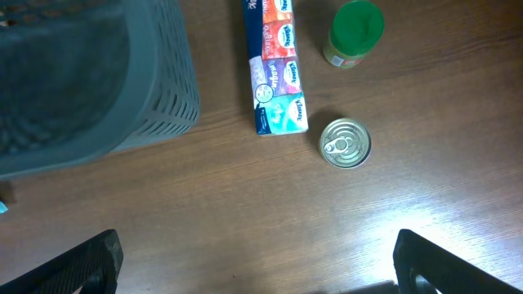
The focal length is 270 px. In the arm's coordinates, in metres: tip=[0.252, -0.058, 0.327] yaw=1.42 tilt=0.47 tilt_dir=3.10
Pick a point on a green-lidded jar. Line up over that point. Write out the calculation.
Green-lidded jar: at (356, 30)
Going straight down, the gripper lands at: (272, 176)
Error right in the picture ≈ 0.113 m
Error up in the picture ≈ 0.198 m
Picture right, in the arm's axes = (cos(yaw), sin(yaw)) = (cos(1.42), sin(1.42)) = (0.150, 0.989)
Picture up, in the arm's axes = (-sin(yaw), cos(yaw)) = (-0.989, 0.150)
Move = error right × picture right + error up × picture up = 0.113 × (0.150, 0.989) + 0.198 × (-0.989, 0.150) = (-0.179, 0.141) m
Goal = tip + move = (0.252, -0.058) + (-0.179, 0.141) = (0.073, 0.083) m
Length of the move = √((-0.179)² + 0.141²) = 0.228 m
Lined up to begin with (within 0.02 m)? 0.228 ≥ 0.02, so no
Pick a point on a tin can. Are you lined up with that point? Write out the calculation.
Tin can: at (345, 143)
Going straight down, the gripper lands at: (272, 176)
Error right in the picture ≈ 0.109 m
Error up in the picture ≈ 0.052 m
Picture right, in the arm's axes = (cos(yaw), sin(yaw)) = (cos(1.42), sin(1.42)) = (0.150, 0.989)
Picture up, in the arm's axes = (-sin(yaw), cos(yaw)) = (-0.989, 0.150)
Move = error right × picture right + error up × picture up = 0.109 × (0.150, 0.989) + 0.052 × (-0.989, 0.150) = (-0.035, 0.116) m
Goal = tip + move = (0.252, -0.058) + (-0.035, 0.116) = (0.217, 0.058) m
Length of the move = √((-0.035)² + 0.116²) = 0.121 m
Lined up (within 0.02 m)? 0.121 ≥ 0.02, so no
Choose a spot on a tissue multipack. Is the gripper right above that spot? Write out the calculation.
Tissue multipack: at (276, 66)
Going straight down, the gripper lands at: (272, 176)
Error right in the picture ≈ 0.007 m
Error up in the picture ≈ 0.161 m
Picture right, in the arm's axes = (cos(yaw), sin(yaw)) = (cos(1.42), sin(1.42)) = (0.150, 0.989)
Picture up, in the arm's axes = (-sin(yaw), cos(yaw)) = (-0.989, 0.150)
Move = error right × picture right + error up × picture up = 0.007 × (0.150, 0.989) + 0.161 × (-0.989, 0.150) = (-0.158, 0.031) m
Goal = tip + move = (0.252, -0.058) + (-0.158, 0.031) = (0.094, -0.027) m
Length of the move = √((-0.158)² + 0.031²) = 0.161 m
Lined up (within 0.02 m)? 0.161 ≥ 0.02, so no
